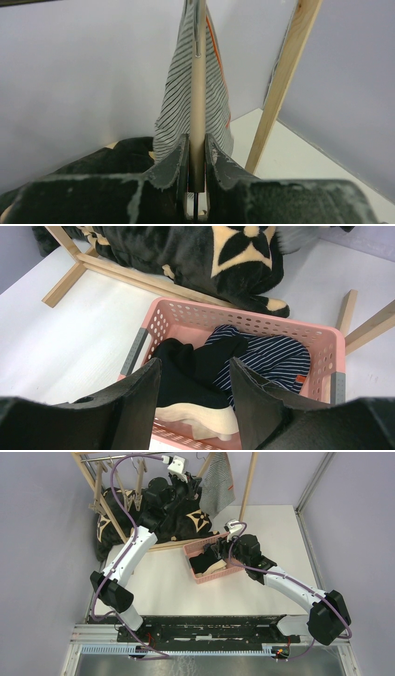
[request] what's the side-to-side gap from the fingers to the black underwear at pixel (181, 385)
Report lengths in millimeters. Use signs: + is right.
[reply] -18
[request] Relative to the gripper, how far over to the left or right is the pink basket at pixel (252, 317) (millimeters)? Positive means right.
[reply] +87
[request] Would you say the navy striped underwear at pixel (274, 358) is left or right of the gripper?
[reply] right
